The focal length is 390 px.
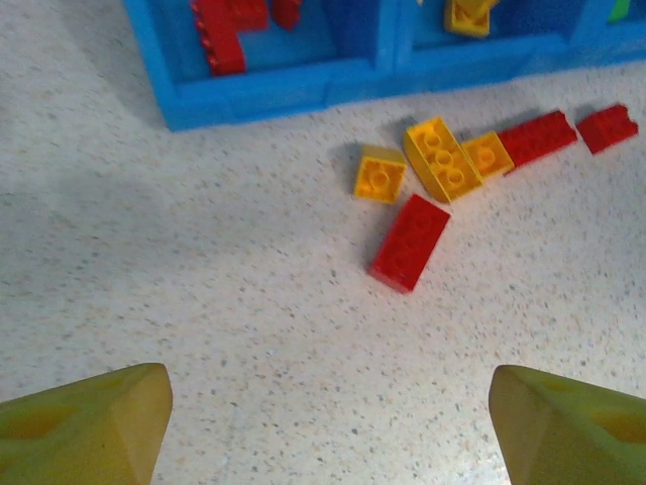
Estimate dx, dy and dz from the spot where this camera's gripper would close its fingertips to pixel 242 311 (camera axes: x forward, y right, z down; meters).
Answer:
(0.173, -0.056, 0.013)

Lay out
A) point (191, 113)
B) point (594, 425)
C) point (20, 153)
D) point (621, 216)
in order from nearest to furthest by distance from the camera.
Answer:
point (594, 425) < point (191, 113) < point (20, 153) < point (621, 216)

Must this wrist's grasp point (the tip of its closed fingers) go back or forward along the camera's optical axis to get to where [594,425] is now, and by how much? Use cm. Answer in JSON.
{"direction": "back", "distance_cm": 3.1}

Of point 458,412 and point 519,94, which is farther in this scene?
point 519,94

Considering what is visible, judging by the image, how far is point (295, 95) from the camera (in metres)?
0.264

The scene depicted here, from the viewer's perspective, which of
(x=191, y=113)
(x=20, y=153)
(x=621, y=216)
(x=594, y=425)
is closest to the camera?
(x=594, y=425)

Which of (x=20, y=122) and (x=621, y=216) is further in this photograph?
(x=621, y=216)

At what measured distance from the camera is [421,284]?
0.287 m

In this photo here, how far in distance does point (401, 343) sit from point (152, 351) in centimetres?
16.6

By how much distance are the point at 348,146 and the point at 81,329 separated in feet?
0.743

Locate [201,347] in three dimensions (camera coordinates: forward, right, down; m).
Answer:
(0.257, -0.080, 0.069)

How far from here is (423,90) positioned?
0.296m

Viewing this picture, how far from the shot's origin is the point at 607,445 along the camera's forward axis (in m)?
0.058

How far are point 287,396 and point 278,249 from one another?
99mm

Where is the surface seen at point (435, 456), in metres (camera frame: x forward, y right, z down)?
(0.258, 0.075, 0.142)

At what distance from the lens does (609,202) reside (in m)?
0.324

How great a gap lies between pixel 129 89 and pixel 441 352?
30.1 centimetres

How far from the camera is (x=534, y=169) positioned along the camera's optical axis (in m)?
0.323

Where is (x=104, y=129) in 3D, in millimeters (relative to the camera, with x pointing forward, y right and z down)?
(285, -160, -82)

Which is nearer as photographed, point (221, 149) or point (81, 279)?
point (81, 279)

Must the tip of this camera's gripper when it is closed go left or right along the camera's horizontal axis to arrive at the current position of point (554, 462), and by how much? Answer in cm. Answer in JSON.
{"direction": "right", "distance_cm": 3.9}

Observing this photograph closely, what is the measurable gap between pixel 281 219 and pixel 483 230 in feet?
0.512

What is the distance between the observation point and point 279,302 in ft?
0.888

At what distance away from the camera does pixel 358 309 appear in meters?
0.276

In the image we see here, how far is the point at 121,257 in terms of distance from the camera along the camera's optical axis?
265mm

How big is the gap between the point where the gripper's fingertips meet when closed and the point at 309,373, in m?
0.177

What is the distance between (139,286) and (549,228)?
0.310m
